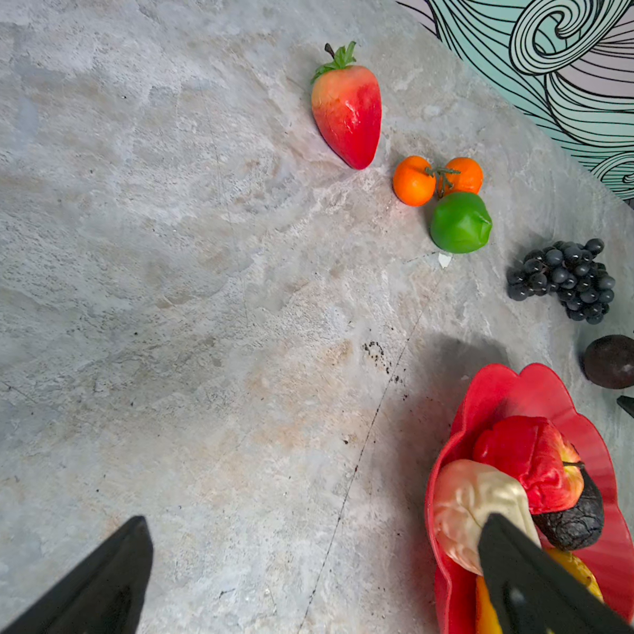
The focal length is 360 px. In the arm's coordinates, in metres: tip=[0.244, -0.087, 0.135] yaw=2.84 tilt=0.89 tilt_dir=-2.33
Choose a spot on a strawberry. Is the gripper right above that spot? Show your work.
Strawberry: pixel (346, 86)
Going straight down, the gripper lands at: (201, 488)
Error right in the image ≈ 0.076 m
Error up in the image ≈ 0.274 m
Image right, in the arm's axes = (cos(yaw), sin(yaw)) = (cos(2.84), sin(2.84)) = (-0.955, 0.297)
Image up, in the arm's axes = (-sin(yaw), cos(yaw)) = (-0.297, -0.955)
Move = error right × image right + error up × image up = 0.076 × (-0.955, 0.297) + 0.274 × (-0.297, -0.955) = (-0.154, -0.239) m
Target = tip + move = (0.244, -0.087) + (-0.154, -0.239) = (0.090, -0.326) m
Length of the move = √((-0.154)² + (-0.239)²) = 0.284 m
Lined up (within 0.02 m)? 0.284 ≥ 0.02, so no
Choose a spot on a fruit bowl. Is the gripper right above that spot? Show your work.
Fruit bowl: pixel (504, 392)
Going straight down, the gripper lands at: (201, 488)
Error right in the image ≈ 0.242 m
Error up in the image ≈ 0.062 m
Image right, in the arm's axes = (cos(yaw), sin(yaw)) = (cos(2.84), sin(2.84)) = (-0.955, 0.297)
Image up, in the arm's axes = (-sin(yaw), cos(yaw)) = (-0.297, -0.955)
Move = error right × image right + error up × image up = 0.242 × (-0.955, 0.297) + 0.062 × (-0.297, -0.955) = (-0.250, 0.013) m
Target = tip + move = (0.244, -0.087) + (-0.250, 0.013) = (-0.006, -0.074) m
Length of the move = √((-0.250)² + 0.013²) = 0.250 m
Lined up (within 0.02 m)? 0.250 ≥ 0.02, so no
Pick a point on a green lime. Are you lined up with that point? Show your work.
Green lime: pixel (462, 223)
Going straight down, the gripper lands at: (201, 488)
Error right in the image ≈ 0.210 m
Error up in the image ≈ 0.205 m
Image right, in the arm's axes = (cos(yaw), sin(yaw)) = (cos(2.84), sin(2.84)) = (-0.955, 0.297)
Image up, in the arm's axes = (-sin(yaw), cos(yaw)) = (-0.297, -0.955)
Move = error right × image right + error up × image up = 0.210 × (-0.955, 0.297) + 0.205 × (-0.297, -0.955) = (-0.261, -0.133) m
Target = tip + move = (0.244, -0.087) + (-0.261, -0.133) = (-0.017, -0.220) m
Length of the move = √((-0.261)² + (-0.133)²) = 0.293 m
Lined up (within 0.02 m)? 0.293 ≥ 0.02, so no
